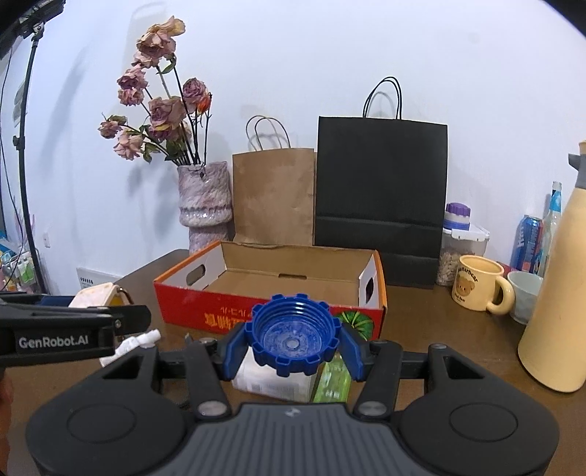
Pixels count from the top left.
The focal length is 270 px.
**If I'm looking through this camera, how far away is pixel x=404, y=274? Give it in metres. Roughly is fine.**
Around 0.52 metres.

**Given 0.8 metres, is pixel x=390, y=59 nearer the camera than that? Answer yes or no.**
Yes.

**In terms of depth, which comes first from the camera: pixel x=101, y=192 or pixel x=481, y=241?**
Pixel x=481, y=241.

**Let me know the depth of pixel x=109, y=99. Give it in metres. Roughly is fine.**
Around 0.69 metres.

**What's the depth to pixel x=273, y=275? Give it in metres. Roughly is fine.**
Around 0.57 metres.

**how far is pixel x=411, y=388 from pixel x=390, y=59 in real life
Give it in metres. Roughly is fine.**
Around 0.65 metres.

